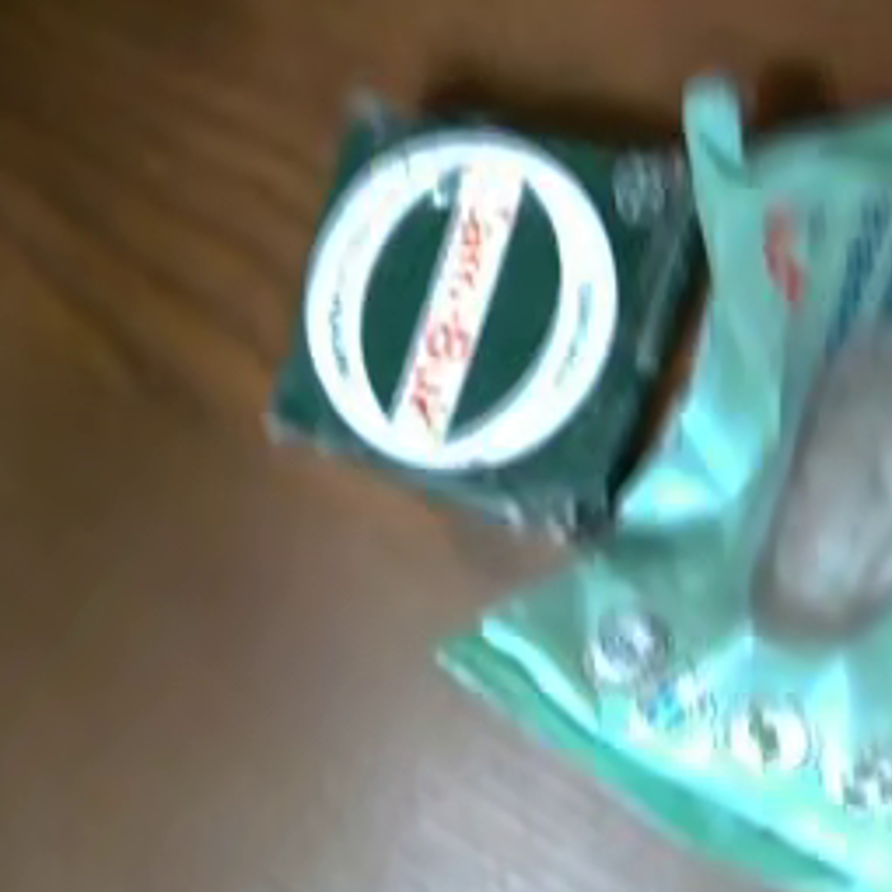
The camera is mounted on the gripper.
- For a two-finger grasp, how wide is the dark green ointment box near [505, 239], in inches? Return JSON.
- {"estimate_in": 2.6}
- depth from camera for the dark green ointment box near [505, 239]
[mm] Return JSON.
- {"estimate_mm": 192}
